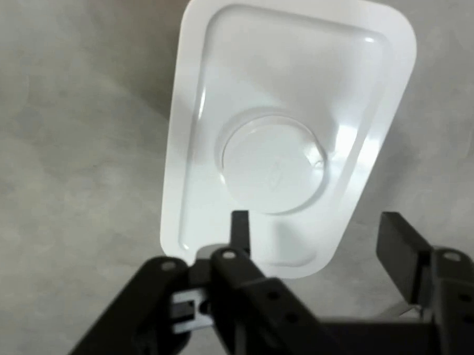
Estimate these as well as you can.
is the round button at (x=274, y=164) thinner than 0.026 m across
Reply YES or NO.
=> NO.
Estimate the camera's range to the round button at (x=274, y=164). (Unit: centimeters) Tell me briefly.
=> From where the picture was taken, the round button at (x=274, y=164) is about 19 cm away.
